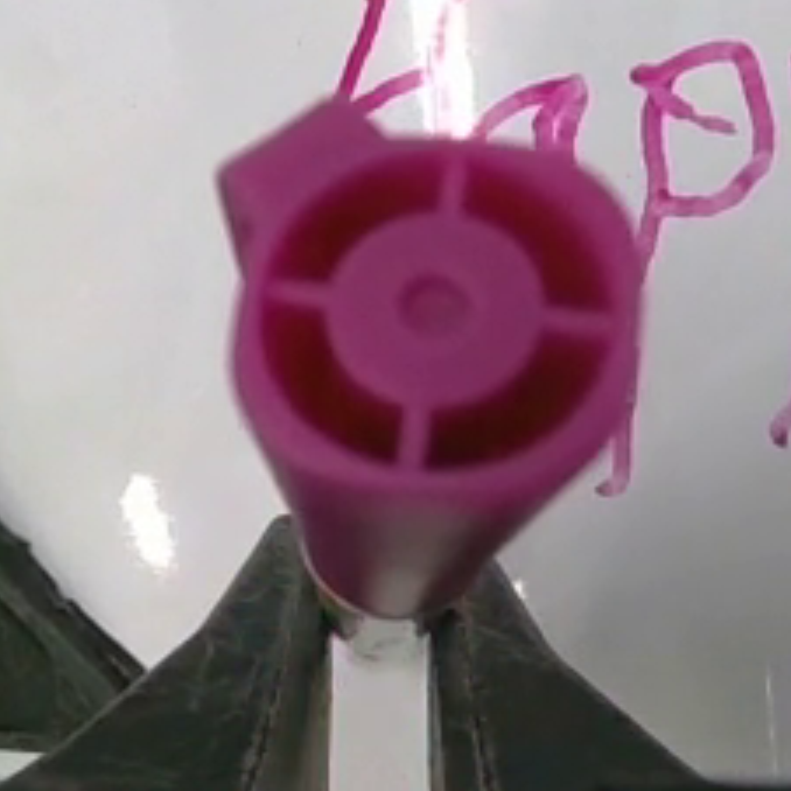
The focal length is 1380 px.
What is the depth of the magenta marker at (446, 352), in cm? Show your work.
True size: about 1.5 cm
Edges: (235, 372), (636, 336)
Size in the image = sqrt((636 - 235)^2 + (372 - 336)^2) = 403 px
Depth = focal length * true size / size in the image = 1380 * 1.5 / 403 = 5.1 cm
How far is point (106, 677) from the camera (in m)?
0.226
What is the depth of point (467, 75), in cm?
18.3
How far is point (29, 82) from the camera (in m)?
0.220
